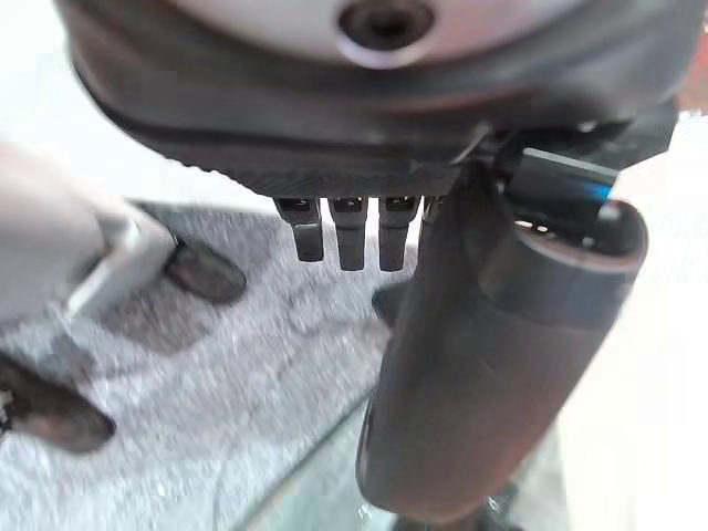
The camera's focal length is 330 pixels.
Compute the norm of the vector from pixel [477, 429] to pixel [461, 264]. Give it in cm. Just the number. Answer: 3.9
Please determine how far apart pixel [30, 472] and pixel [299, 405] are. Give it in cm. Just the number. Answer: 36.4
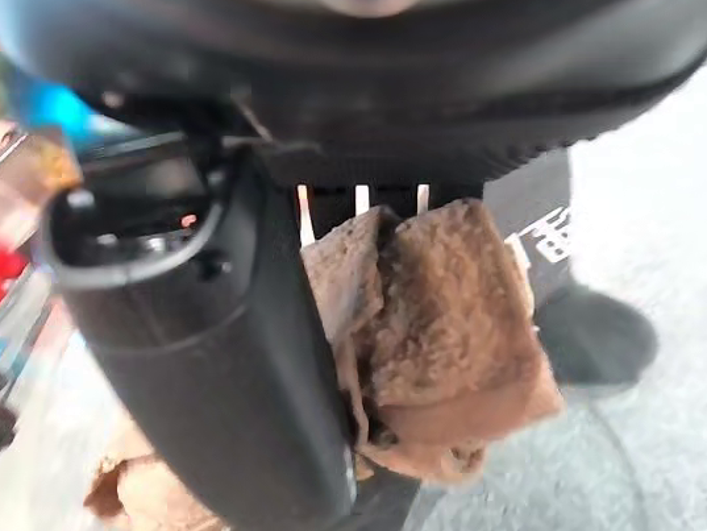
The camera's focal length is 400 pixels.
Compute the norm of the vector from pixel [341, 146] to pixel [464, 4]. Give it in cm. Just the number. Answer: 2.4
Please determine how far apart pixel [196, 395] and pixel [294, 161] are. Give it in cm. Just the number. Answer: 4.2
